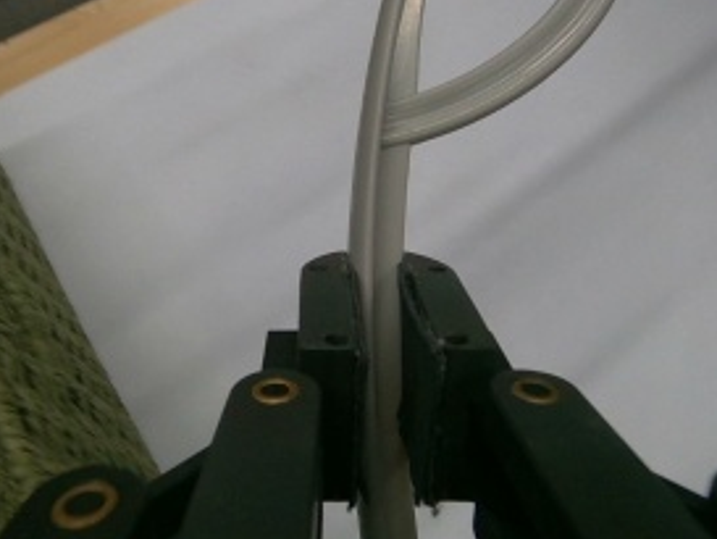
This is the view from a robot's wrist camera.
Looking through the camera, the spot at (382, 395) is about 9 cm away.
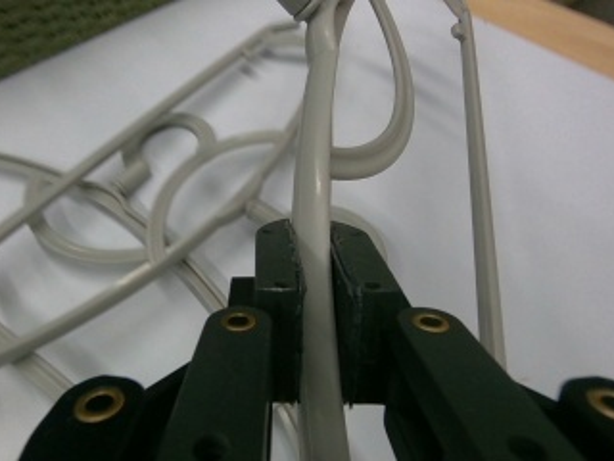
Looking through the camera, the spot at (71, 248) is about 23 cm away.
